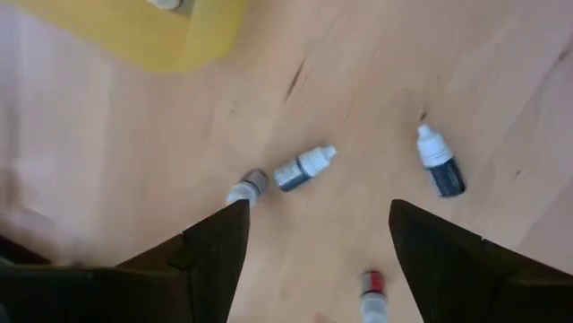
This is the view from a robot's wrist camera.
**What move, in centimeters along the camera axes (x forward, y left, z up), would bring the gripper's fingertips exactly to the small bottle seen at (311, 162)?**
(8.9, -0.5, 2.0)

